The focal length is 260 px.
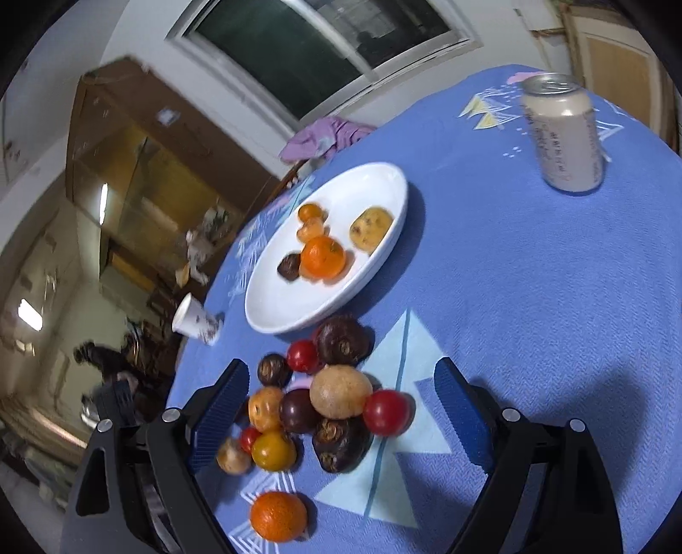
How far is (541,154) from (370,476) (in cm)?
27.5

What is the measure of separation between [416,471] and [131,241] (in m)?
2.238

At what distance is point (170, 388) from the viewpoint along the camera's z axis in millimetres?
2766

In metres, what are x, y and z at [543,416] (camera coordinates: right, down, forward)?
(0.110, 0.069, 0.100)

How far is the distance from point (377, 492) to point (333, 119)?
45.62 inches

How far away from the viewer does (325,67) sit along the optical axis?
101.7 centimetres

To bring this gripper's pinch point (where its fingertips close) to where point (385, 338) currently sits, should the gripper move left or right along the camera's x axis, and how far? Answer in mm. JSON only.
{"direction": "right", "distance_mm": 33}

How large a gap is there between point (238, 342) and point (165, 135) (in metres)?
1.201

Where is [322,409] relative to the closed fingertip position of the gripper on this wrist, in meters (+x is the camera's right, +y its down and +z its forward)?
(-0.015, 0.045, 0.037)

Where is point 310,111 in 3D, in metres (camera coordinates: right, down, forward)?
(-0.183, -1.024, 1.244)

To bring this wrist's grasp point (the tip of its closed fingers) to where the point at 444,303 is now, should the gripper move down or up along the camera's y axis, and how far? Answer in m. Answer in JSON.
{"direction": "up", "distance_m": 0.027}

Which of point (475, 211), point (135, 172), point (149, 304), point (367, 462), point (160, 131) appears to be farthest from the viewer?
point (149, 304)

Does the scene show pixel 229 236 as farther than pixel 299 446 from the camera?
Yes

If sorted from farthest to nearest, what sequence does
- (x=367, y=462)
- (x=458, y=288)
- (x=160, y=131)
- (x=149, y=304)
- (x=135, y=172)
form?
1. (x=149, y=304)
2. (x=135, y=172)
3. (x=160, y=131)
4. (x=458, y=288)
5. (x=367, y=462)

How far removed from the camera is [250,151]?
133.6 cm

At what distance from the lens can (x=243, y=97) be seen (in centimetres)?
107.9

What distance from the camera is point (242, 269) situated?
0.547 m

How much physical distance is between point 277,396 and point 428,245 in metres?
0.192

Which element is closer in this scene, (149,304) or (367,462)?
(367,462)

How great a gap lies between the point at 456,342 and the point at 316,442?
121mm

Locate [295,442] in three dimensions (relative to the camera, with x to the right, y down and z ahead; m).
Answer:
(-0.043, 0.136, 0.204)

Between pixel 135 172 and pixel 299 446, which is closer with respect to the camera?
pixel 299 446

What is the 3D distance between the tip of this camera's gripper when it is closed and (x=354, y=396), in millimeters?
45

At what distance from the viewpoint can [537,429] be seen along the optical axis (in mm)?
55

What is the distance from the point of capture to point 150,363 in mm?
2692

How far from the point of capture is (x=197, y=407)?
0.071 m

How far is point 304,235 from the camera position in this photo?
0.337 m
